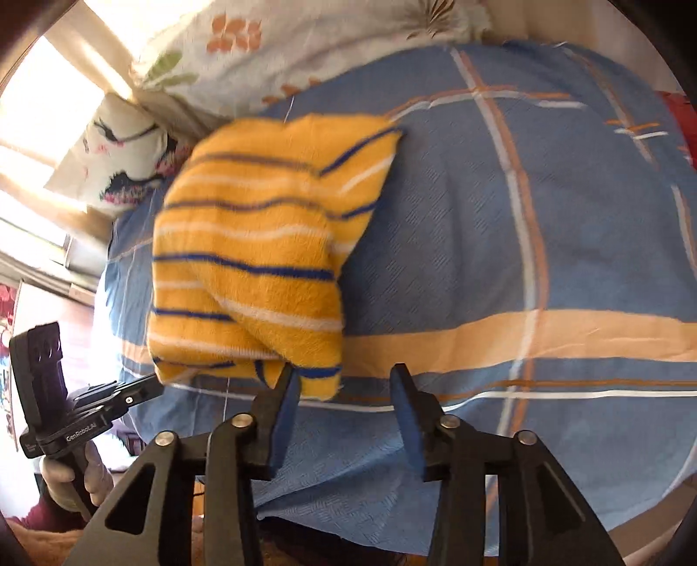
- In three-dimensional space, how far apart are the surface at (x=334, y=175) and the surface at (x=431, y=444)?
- 163mm
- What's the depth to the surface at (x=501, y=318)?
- 122mm
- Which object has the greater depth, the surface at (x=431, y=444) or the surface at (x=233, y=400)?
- the surface at (x=233, y=400)
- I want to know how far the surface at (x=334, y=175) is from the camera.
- 167mm
